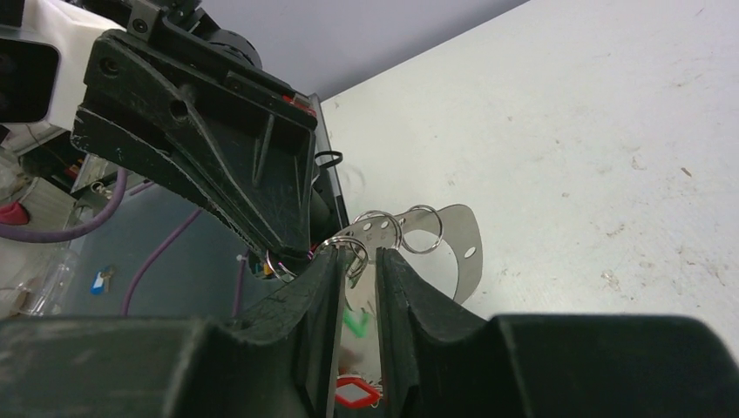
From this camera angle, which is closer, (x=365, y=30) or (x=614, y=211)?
(x=614, y=211)

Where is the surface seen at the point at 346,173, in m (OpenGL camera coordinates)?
(-0.029, 0.050, -0.545)

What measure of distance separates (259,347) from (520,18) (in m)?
0.684

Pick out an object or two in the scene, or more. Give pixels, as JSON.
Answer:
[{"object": "red tag", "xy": [353, 394]}, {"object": "green-tagged key", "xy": [355, 323]}, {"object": "keyring", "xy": [466, 239]}]

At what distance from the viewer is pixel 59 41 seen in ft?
0.554

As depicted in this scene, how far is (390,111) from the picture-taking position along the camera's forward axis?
1.917 ft

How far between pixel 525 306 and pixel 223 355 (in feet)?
1.186

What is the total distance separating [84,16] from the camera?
0.561 ft

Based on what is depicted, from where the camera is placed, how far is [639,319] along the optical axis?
0.111ft

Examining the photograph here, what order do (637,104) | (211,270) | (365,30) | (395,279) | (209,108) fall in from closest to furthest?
(395,279) → (209,108) → (637,104) → (211,270) → (365,30)

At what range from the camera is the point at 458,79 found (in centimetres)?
56.8

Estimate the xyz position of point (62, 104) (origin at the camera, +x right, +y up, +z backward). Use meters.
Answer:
(-0.147, 0.050, -0.181)

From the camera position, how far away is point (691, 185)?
14.10 inches

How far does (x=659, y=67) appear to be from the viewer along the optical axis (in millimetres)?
446

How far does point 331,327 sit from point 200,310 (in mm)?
445

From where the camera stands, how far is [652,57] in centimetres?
45.9

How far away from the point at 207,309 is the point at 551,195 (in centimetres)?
44.3

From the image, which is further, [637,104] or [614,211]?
[637,104]
